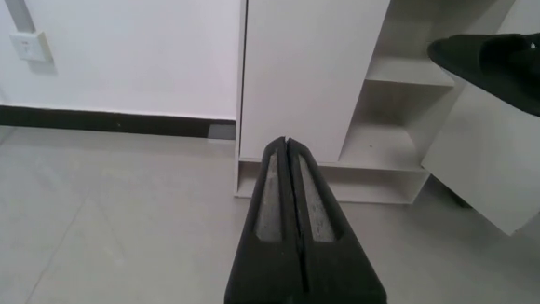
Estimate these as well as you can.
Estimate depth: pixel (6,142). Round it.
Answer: 94 centimetres
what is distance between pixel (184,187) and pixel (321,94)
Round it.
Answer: 48 centimetres
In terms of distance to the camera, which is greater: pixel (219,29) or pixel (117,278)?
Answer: pixel (219,29)
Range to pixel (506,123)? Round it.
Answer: 63 centimetres
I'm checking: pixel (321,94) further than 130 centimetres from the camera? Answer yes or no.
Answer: no
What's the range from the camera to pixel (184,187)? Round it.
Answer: 89 centimetres
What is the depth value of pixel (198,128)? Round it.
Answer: 105 centimetres
